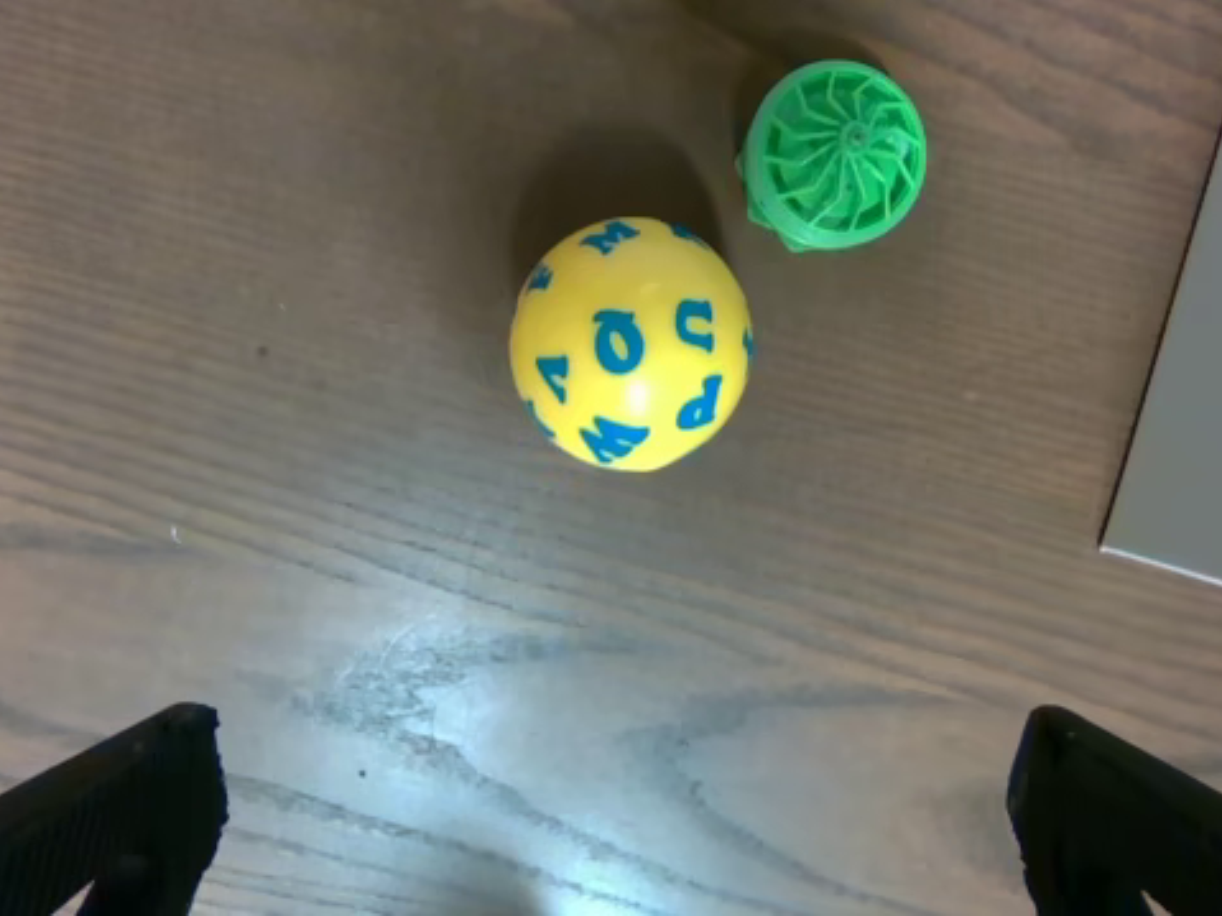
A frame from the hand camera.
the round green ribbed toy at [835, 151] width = 5.1cm
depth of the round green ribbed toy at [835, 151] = 22.7cm
